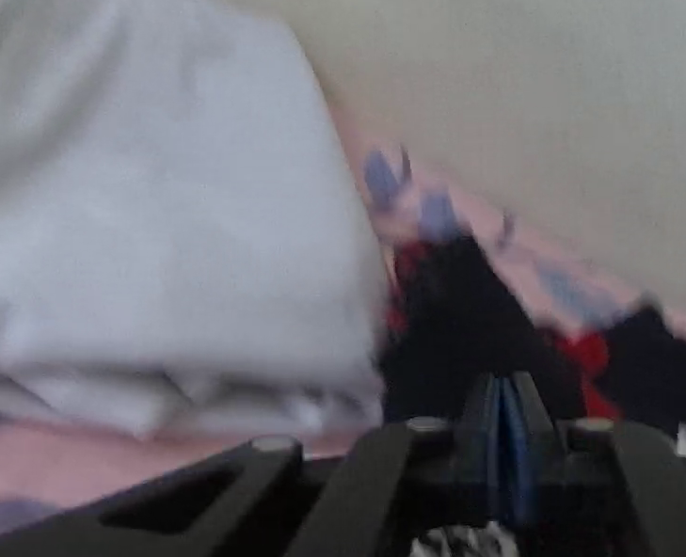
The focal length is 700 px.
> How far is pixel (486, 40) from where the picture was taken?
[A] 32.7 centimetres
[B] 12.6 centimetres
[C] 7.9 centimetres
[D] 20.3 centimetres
[A] 32.7 centimetres
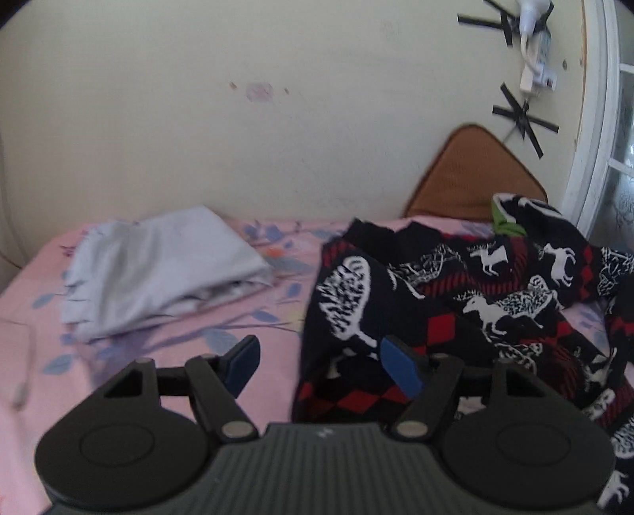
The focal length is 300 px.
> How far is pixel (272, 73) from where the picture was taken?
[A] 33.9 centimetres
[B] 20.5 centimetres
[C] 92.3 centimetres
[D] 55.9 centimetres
[A] 33.9 centimetres
